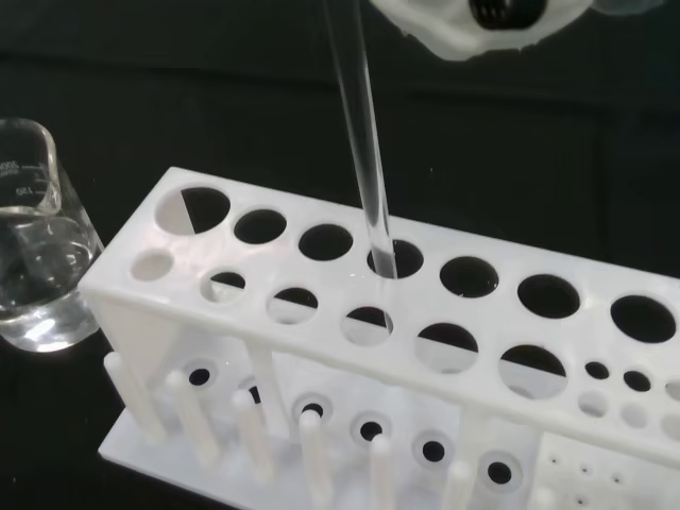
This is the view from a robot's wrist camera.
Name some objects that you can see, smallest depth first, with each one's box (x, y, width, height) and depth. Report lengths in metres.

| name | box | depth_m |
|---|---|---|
| white test tube rack | [80, 168, 600, 342] | 0.244 |
| clear glass beaker | [0, 119, 101, 233] | 0.296 |

